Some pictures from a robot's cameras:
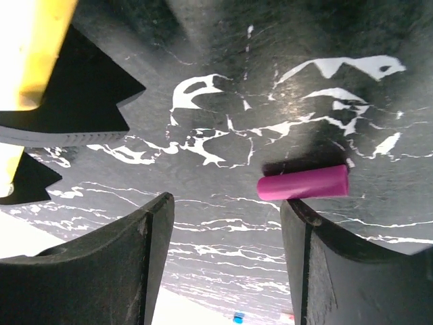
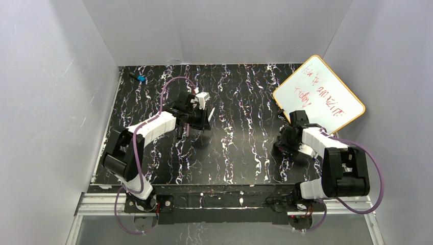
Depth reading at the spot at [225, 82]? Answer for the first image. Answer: 3.8 inches
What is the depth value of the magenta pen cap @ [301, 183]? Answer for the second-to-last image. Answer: 4.7 inches
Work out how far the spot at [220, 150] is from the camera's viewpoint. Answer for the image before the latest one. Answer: 5.2 inches
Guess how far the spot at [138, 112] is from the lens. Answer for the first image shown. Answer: 5.0 inches
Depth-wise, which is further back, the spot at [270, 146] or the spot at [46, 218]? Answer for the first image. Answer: the spot at [46, 218]
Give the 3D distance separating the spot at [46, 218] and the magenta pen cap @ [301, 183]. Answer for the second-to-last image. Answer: 15.9 inches
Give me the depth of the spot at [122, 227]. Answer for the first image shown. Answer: 3.9 inches
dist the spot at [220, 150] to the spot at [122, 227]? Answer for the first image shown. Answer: 2.1 inches
